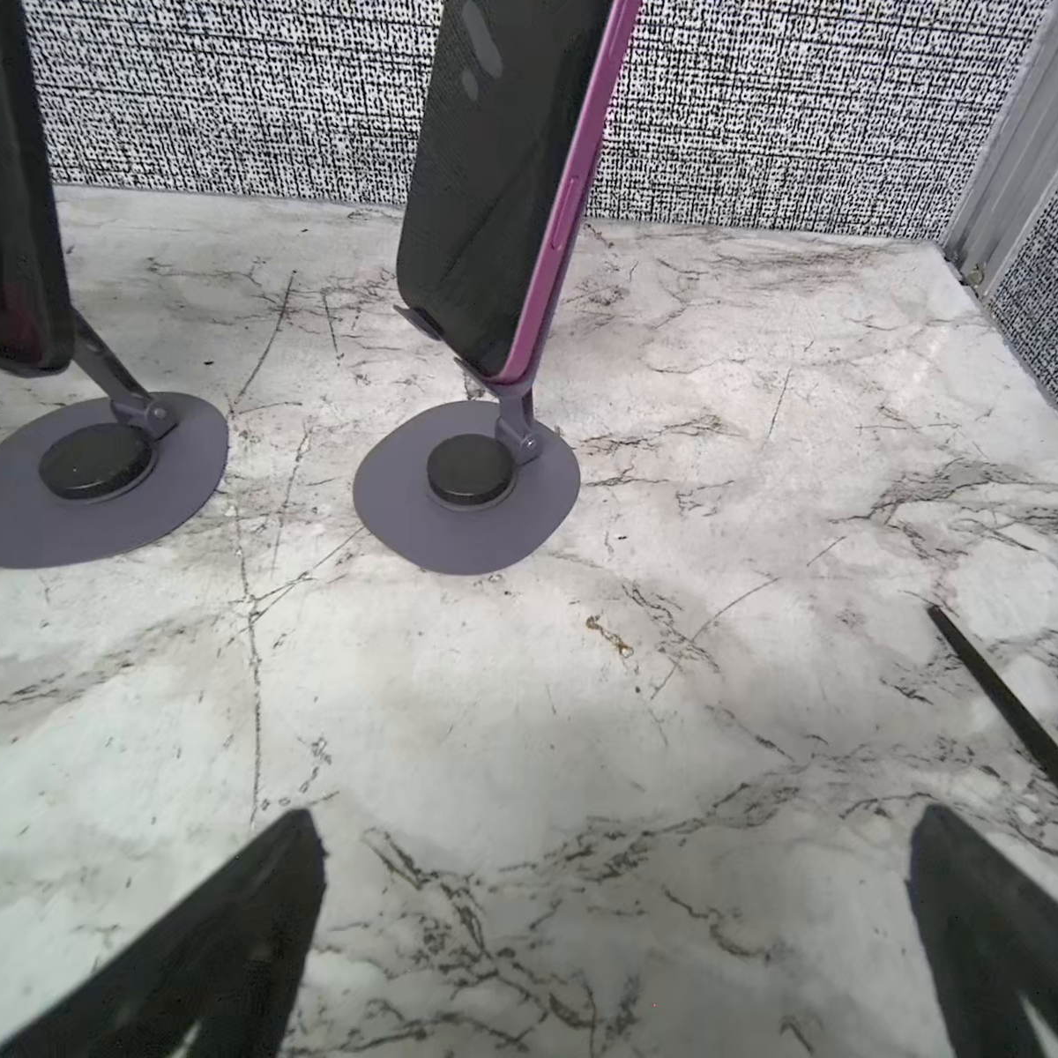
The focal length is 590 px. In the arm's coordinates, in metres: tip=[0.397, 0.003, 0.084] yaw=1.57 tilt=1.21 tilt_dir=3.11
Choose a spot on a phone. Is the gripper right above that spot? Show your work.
Phone: pixel (528, 60)
Going straight down, the gripper lands at: (582, 933)
Offset right in the picture: about -0.025 m
Offset up in the picture: about 0.154 m
Picture right, in the arm's axes = (cos(yaw), sin(yaw)) = (cos(1.57), sin(1.57)) = (0.001, 1.000)
Picture up, in the arm's axes = (-sin(yaw), cos(yaw)) = (-1.000, 0.001)
Move = offset right * picture right + offset up * picture up = -0.025 * (0.001, 1.000) + 0.154 * (-1.000, 0.001) = (-0.154, -0.025) m
Goal = tip + move = (0.397, 0.003) + (-0.154, -0.025) = (0.243, -0.022) m
Distance to move = sqrt((-0.154)^2 + (-0.025)^2) = 0.156 m
Lined up (within 0.02 m)? 0.156 >= 0.02, so no
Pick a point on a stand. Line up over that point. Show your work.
Stand: pixel (470, 479)
Going straight down, the gripper lands at: (582, 933)
Offset right in the picture: about -0.047 m
Offset up in the picture: about 0.135 m
Picture right, in the arm's axes = (cos(yaw), sin(yaw)) = (cos(1.57), sin(1.57)) = (0.001, 1.000)
Picture up, in the arm's axes = (-sin(yaw), cos(yaw)) = (-1.000, 0.001)
Move = offset right * picture right + offset up * picture up = -0.047 * (0.001, 1.000) + 0.135 * (-1.000, 0.001) = (-0.135, -0.047) m
Goal = tip + move = (0.397, 0.003) + (-0.135, -0.047) = (0.262, -0.044) m
Distance to move = sqrt((-0.135)^2 + (-0.047)^2) = 0.143 m
Lined up before moving (within 0.02 m)? 0.143 >= 0.02, so no
